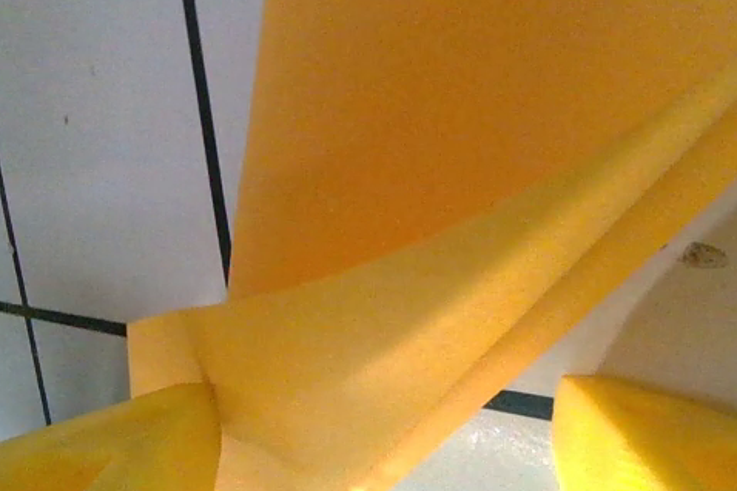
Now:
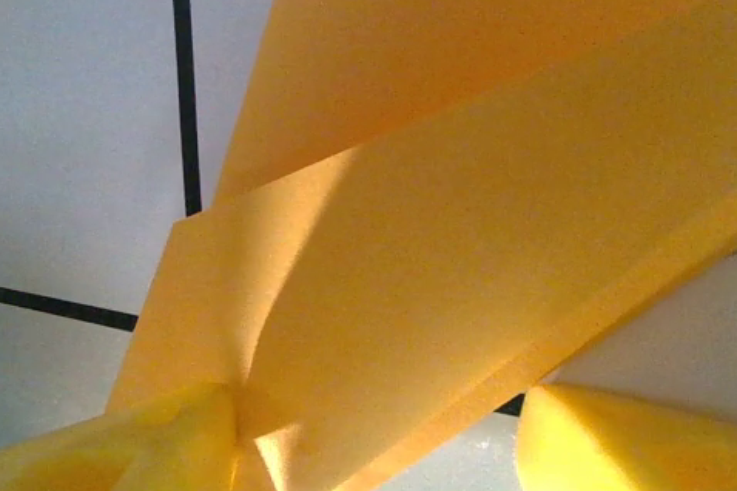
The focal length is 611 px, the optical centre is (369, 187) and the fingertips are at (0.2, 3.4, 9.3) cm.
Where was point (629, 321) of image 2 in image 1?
[588, 312]
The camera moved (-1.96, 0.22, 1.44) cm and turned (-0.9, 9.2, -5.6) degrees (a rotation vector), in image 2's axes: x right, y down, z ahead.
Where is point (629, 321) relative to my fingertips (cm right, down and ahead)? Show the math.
Match in image 1: (588, 312)
Lens distortion: small
With the camera's turn undone = (588, 312) rotated by (0.9, -9.2, 5.6) degrees = (470, 312)
Parallax in x = 470 - 629 = -159 px
Pixels from centre = 470 - 369 = 101 px
Depth = (focal length · move right - pixels from centre · move ahead) / parallax = (611 · (-1.96) - 101 · 1.44) / (-159) = (-1197.56 - 145.44) / (-159) = -1343 / (-159) = 8.4 cm
Right of the camera = (x - centre x) · depth / focal length = (629 - 369) · 8.4 / 611 = 3.6 cm
Down from the camera = (y - centre y) · depth / focal length = (321 - 187) · 8.4 / 611 = 1.8 cm
From the fingertips = (right, down, depth) - fingertips = (3.6, 1.8, 8.4) - (0.2, 3.4, 9.3) = (3.4, -1.6, -0.9) cm
Would the fingertips close on that exact spot? maybe
